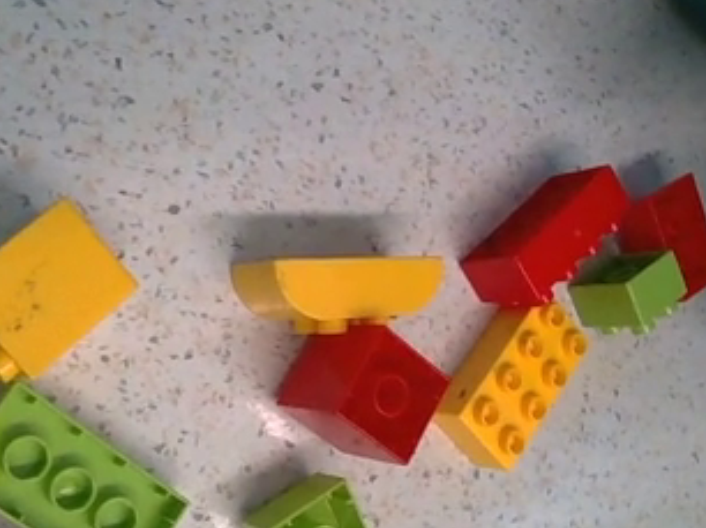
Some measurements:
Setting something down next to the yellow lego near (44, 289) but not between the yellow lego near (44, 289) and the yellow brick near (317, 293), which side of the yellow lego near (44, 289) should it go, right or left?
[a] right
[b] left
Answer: b
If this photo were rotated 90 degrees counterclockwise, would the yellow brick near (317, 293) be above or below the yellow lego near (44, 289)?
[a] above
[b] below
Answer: a
